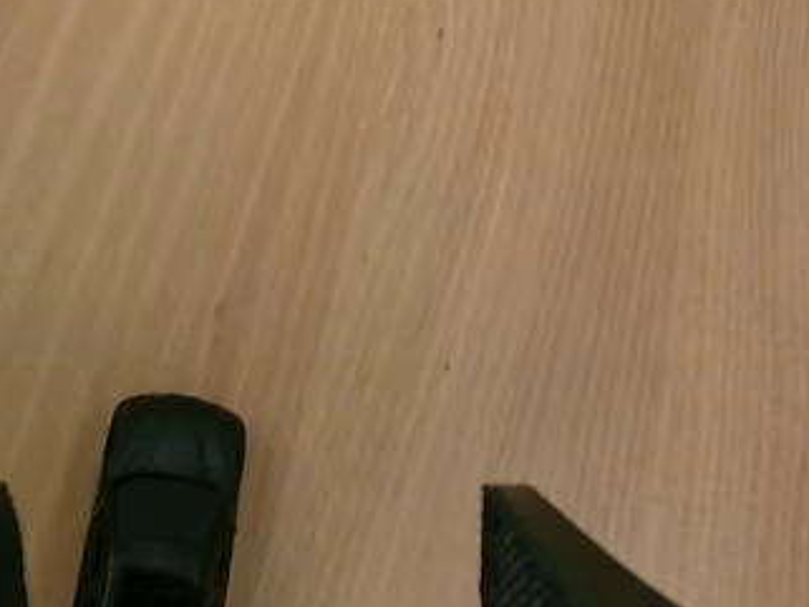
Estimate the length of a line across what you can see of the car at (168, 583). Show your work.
True size ≈ 2.7 cm
Endpoints: (80, 572), (225, 591)
Size in the image = √((225 - 80)² + (591 - 572)²) = 146 px
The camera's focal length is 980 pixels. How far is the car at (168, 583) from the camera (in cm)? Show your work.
Distance from the camera = focal length × true size / size in the image = 980 × 2.7 / 146 = 18.1 cm
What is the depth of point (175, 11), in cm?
23.9
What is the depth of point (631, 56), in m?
0.268
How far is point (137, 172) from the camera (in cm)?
22.4
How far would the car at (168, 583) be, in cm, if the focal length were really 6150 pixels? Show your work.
Distance from the camera = focal length × true size / size in the image = 6150 × 2.7 / 146 = 113.7 cm
